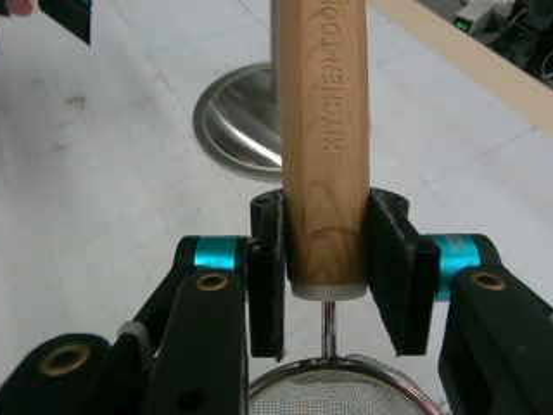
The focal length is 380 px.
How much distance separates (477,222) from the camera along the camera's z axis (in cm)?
25.8

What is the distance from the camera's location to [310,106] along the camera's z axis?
98 millimetres

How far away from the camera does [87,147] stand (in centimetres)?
30.0

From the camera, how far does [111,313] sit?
0.220 m

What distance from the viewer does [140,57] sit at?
372 mm

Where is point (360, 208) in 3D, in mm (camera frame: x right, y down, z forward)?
(22, 0, 98)

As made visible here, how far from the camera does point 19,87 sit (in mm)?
344

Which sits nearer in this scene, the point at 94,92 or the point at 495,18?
the point at 94,92

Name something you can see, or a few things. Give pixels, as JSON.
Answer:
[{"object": "small mesh strainer", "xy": [334, 391]}]

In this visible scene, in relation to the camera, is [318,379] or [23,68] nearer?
[318,379]

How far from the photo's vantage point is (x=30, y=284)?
0.231 m

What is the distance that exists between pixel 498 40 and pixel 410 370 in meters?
1.633

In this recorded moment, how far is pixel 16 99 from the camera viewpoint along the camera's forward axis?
33.5 centimetres

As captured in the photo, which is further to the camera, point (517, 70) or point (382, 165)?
point (517, 70)

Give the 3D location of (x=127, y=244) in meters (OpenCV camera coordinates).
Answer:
(-0.097, 0.024, 0.247)

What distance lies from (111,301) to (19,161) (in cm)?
15.0

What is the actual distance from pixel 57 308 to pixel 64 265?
2.9 centimetres

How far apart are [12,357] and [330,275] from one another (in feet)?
0.660
